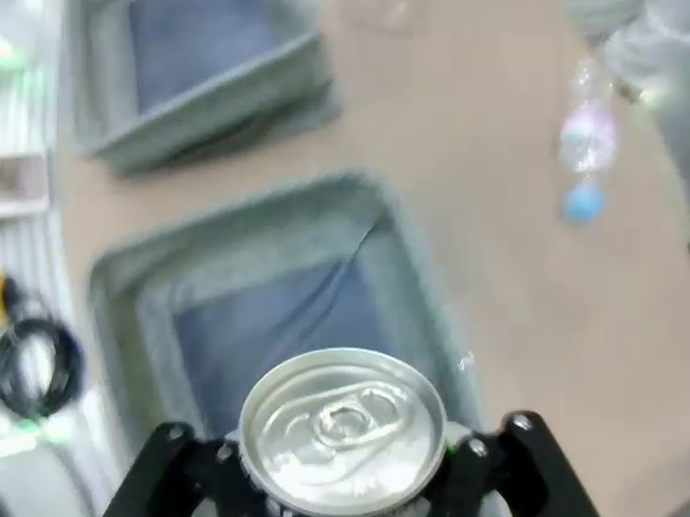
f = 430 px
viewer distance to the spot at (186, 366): 32 cm
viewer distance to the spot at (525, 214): 35 cm
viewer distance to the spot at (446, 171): 36 cm
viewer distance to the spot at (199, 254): 32 cm
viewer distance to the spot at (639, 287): 33 cm
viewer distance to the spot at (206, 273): 33 cm
